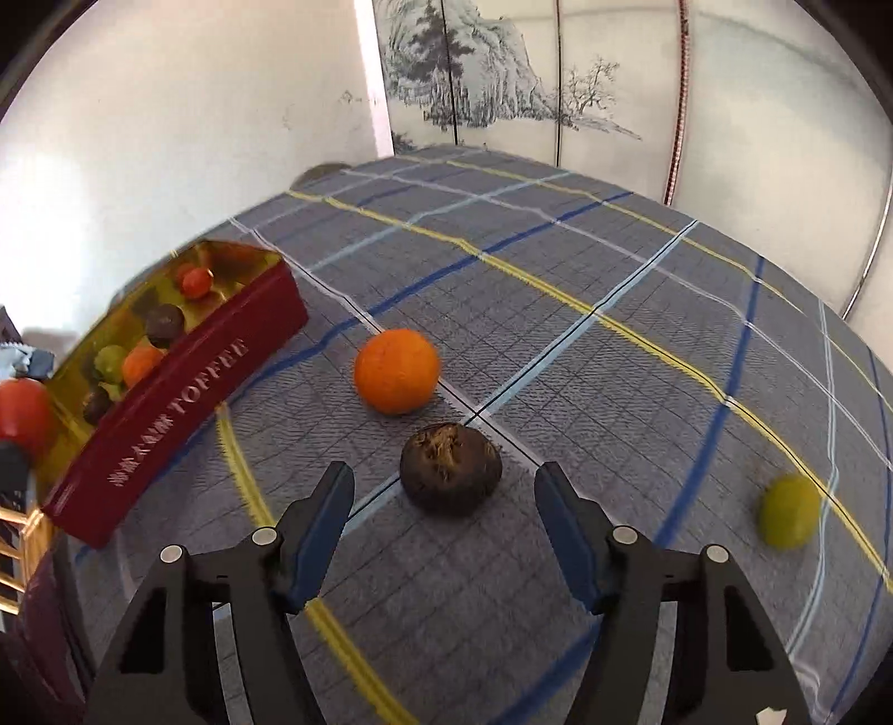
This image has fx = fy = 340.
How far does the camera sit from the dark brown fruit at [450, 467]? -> I'd say 12.0cm.
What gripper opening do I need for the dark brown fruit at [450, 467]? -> 3.7cm, roughly.
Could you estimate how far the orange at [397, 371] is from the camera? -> Looks like 15.1cm.
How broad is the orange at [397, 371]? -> My estimate is 4.1cm.
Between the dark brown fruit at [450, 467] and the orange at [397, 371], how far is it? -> Somewhere around 5.2cm.
